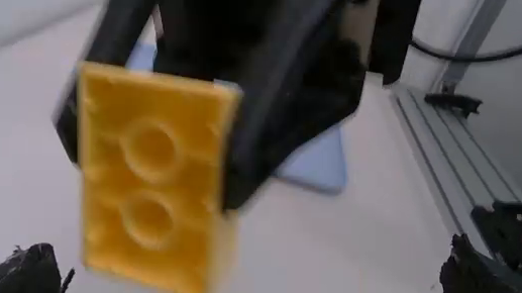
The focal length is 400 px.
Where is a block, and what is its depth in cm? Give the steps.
Position in the image: (159, 231)
Edges: (153, 287), (160, 74)
Size in the image = √((160 − 153)² + (287 − 74)²) = 213 px
Physical size ≈ 4.3 cm
Depth = focal length × physical size / size in the image = 400 × 4.3 / 213 = 8.1 cm
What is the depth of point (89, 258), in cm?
8.2
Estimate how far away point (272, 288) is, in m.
0.35
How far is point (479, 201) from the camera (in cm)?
53.2
